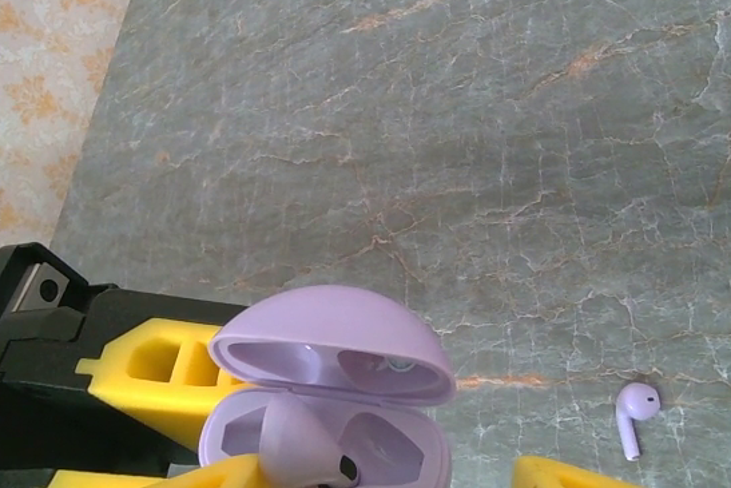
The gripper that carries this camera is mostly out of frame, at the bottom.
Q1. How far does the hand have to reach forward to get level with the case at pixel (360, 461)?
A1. 0.7 centimetres

